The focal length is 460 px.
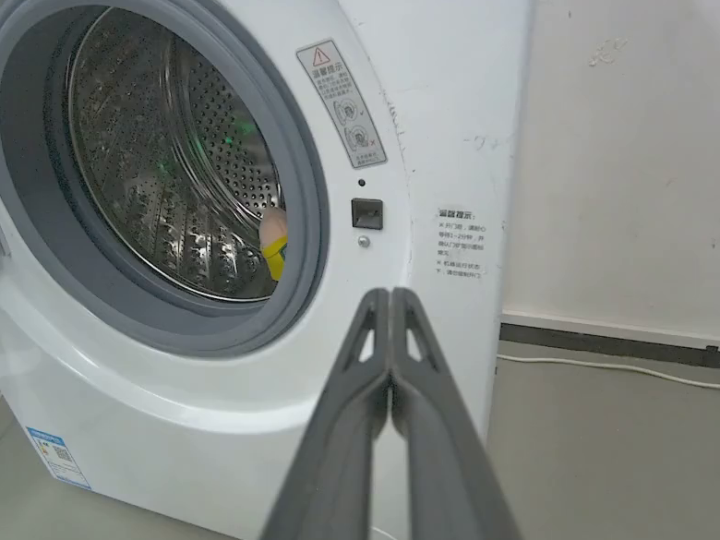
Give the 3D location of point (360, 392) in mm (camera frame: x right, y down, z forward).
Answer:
(0, 21, 77)

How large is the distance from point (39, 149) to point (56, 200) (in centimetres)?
5.3

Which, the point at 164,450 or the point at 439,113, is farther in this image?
the point at 164,450

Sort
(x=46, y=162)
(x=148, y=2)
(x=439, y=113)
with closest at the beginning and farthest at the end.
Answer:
(x=439, y=113)
(x=148, y=2)
(x=46, y=162)

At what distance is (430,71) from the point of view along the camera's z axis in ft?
0.812

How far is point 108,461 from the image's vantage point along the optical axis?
0.591 m

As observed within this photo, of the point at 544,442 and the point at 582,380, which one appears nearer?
the point at 544,442

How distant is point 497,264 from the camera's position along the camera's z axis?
28.5 centimetres

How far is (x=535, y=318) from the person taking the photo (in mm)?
891

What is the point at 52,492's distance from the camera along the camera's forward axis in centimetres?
69.4

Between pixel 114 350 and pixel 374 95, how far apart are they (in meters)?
0.402

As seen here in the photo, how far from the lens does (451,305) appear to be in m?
0.310

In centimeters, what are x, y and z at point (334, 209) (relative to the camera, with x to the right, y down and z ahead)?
(-1.8, -4.4, 32.9)

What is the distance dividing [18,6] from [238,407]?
38.6cm

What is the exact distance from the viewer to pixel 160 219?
59.8 cm

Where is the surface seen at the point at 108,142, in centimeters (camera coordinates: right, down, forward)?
(-28.9, -14.6, 53.0)

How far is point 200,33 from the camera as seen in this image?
29.5cm

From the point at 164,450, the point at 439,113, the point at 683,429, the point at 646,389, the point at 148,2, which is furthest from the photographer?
the point at 646,389

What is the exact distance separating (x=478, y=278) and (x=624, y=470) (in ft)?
1.845

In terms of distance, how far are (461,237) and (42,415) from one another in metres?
0.602

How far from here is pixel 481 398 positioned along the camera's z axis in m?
0.338

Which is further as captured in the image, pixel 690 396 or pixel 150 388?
pixel 690 396

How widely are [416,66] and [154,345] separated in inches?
14.95
